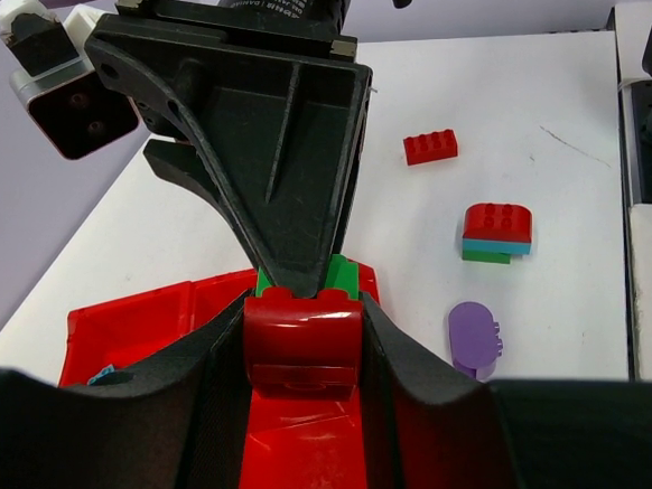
Which object lies further away from the lens, the red brick @ [304, 344] or the spot at [630, 44]?
Answer:
the spot at [630, 44]
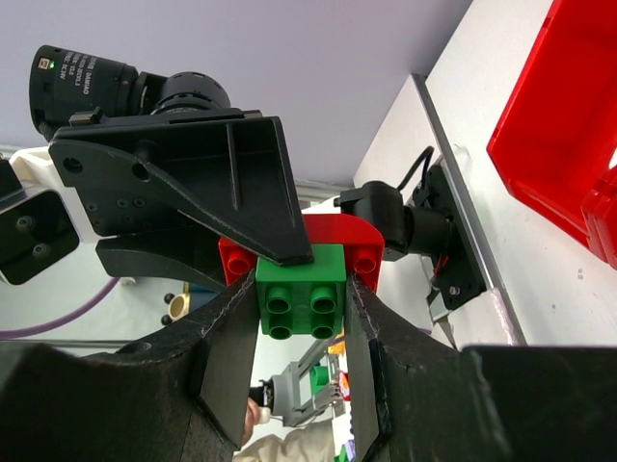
Which object lies further away from the lens, the spot at [13, 195] or the green brick @ [302, 303]?
Answer:
the spot at [13, 195]
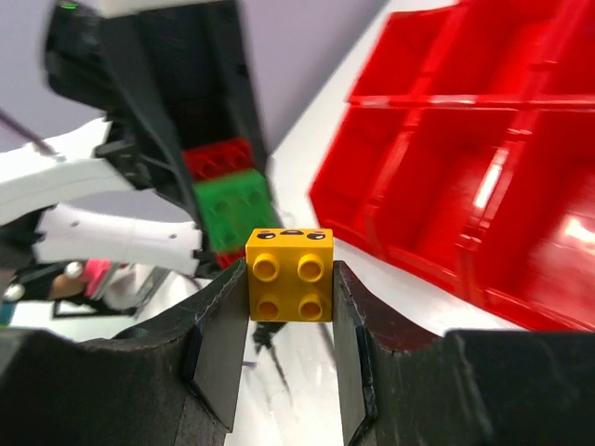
Which object lies further away from the lens, the spot at [550, 214] or the green brick @ [232, 213]?
Answer:
the spot at [550, 214]
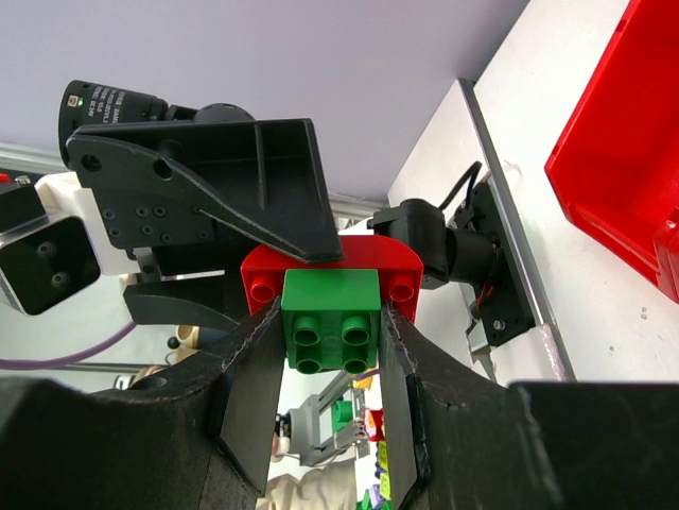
Which object lies further away from the lens, the green brick @ [331, 308] or the spot at [178, 66]?
Answer:
the spot at [178, 66]
